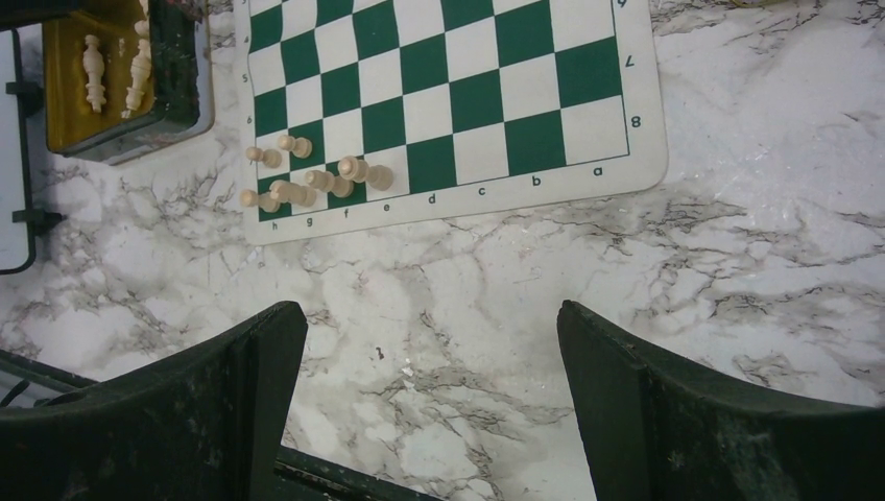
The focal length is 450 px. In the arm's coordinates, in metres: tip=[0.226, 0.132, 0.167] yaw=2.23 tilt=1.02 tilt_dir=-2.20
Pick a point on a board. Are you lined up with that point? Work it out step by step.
Board: at (486, 94)
Where the gripper would land, going straight down: (540, 301)
Offset right in the picture ≈ -0.030 m
Offset up in the picture ≈ 0.139 m
Picture right, in the arm's axes = (cos(yaw), sin(yaw)) = (cos(2.23), sin(2.23)) = (-0.612, 0.790)
Picture up, in the arm's axes = (-sin(yaw), cos(yaw)) = (-0.790, -0.612)
Move = offset right × picture right + offset up × picture up = -0.030 × (-0.612, 0.790) + 0.139 × (-0.790, -0.612) = (-0.091, -0.109) m
Target = tip + move = (0.226, 0.132) + (-0.091, -0.109) = (0.135, 0.023) m
Length of the move = √((-0.091)² + (-0.109)²) = 0.142 m
Lined up (within 0.02 m)? 0.142 ≥ 0.02, so no
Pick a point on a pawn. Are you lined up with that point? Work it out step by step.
Pawn: at (268, 157)
Where the gripper would land, going straight down: (540, 301)
Offset right in the picture ≈ -0.217 m
Offset up in the picture ≈ 0.120 m
Picture right, in the arm's axes = (cos(yaw), sin(yaw)) = (cos(2.23), sin(2.23)) = (-0.612, 0.790)
Picture up, in the arm's axes = (-sin(yaw), cos(yaw)) = (-0.790, -0.612)
Move = offset right × picture right + offset up × picture up = -0.217 × (-0.612, 0.790) + 0.120 × (-0.790, -0.612) = (0.038, -0.245) m
Target = tip + move = (0.226, 0.132) + (0.038, -0.245) = (0.264, -0.113) m
Length of the move = √(0.038² + (-0.245)²) = 0.248 m
Lined up (within 0.02 m)? 0.248 ≥ 0.02, so no
